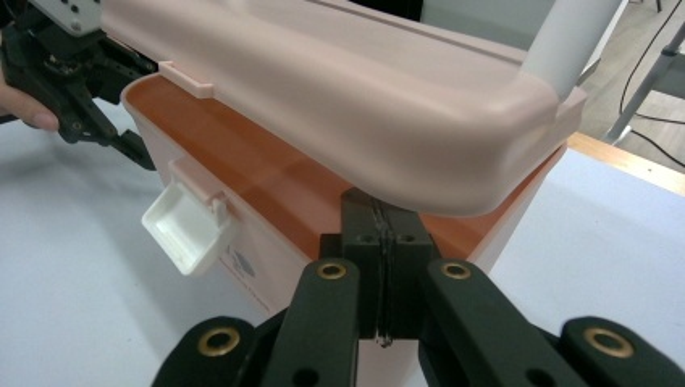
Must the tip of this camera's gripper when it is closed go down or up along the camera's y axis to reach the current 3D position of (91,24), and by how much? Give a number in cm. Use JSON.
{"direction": "up", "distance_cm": 13.8}

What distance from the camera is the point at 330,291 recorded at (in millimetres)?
65

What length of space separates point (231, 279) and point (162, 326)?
0.053 m

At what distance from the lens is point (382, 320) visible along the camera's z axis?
0.267 feet

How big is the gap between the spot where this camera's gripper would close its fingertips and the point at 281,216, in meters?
0.030

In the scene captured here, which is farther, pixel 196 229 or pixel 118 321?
pixel 118 321

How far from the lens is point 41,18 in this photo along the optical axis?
26.3 cm

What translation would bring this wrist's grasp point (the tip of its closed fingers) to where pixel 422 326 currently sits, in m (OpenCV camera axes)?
(0.009, 0.023, -0.035)

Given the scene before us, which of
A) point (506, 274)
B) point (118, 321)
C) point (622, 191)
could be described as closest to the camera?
point (118, 321)

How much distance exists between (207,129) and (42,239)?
220mm

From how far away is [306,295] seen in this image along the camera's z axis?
0.063m

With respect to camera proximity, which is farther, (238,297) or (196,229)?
(238,297)

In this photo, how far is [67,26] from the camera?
10.31 inches

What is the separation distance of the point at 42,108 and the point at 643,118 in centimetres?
215.5

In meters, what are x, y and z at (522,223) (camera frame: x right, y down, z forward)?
(0.158, 0.027, 0.306)

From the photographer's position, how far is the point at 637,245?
11.41 inches

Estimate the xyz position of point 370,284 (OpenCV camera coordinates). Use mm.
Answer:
(7, 21, 79)

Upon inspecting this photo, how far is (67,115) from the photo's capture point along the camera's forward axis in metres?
0.290

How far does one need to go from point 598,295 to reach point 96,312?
0.360m

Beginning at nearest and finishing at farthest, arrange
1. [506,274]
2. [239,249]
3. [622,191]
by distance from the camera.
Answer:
[239,249], [506,274], [622,191]

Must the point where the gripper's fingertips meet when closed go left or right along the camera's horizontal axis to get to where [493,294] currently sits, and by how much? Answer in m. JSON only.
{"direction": "right", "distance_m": 0.019}

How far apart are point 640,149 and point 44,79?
189.4cm

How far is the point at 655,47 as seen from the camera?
85.82 inches

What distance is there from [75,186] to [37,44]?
12.6cm

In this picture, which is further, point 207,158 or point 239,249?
point 239,249

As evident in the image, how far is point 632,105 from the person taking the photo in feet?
4.522

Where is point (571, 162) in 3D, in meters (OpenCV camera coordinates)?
(0.244, -0.033, 0.371)
